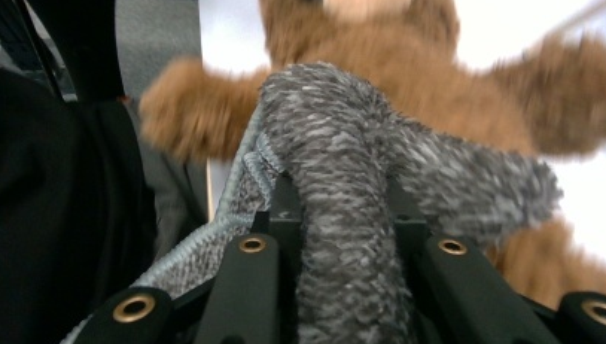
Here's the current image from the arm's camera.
Checking the surface at (341, 194) against the surface at (252, 314), the farther from the camera turns out to be the surface at (341, 194).
Measured from the camera, the bunched grey cloth at pixel (343, 163) is 8.3 cm away.
The vector from the bunched grey cloth at pixel (343, 163) to the surface at (291, 328) has a length of 4.0 cm.
Going straight from the surface at (252, 314) to the surface at (328, 136) covers 5.0 cm.
